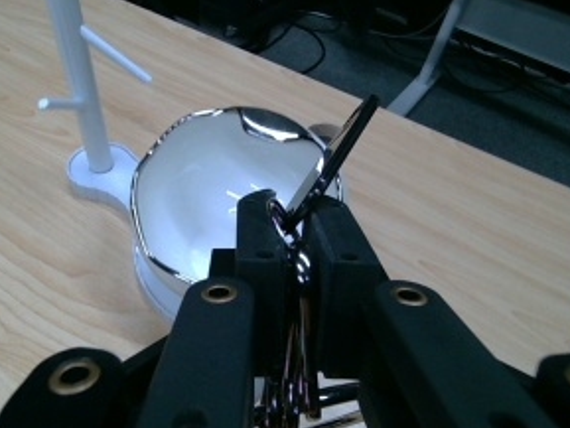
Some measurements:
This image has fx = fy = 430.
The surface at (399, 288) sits 3.1 in from the camera.
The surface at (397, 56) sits 69.9 in from the camera.
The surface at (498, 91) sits 67.2 in from the camera.
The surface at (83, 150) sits 14.5 in from the camera.
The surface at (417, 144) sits 17.8 in from the camera.
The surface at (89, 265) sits 12.3 in from the camera.
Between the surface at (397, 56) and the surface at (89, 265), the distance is 67.7 in.
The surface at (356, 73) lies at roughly 65.4 in from the camera.
